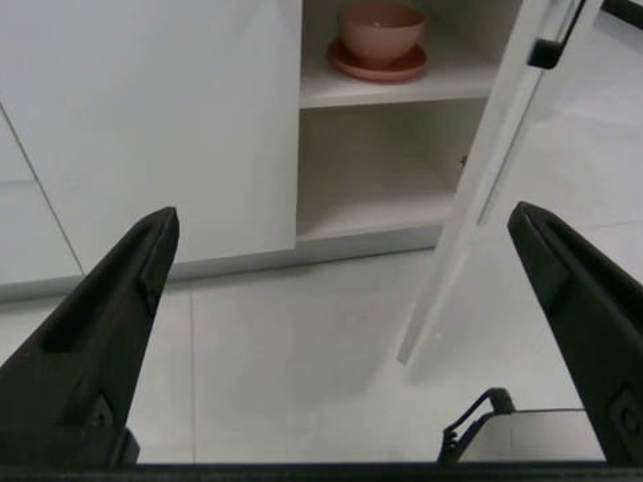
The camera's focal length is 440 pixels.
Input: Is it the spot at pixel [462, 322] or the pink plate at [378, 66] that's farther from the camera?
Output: The spot at pixel [462, 322]
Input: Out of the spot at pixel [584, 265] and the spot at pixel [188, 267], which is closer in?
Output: The spot at pixel [584, 265]
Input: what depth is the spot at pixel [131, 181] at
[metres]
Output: 0.654 meters
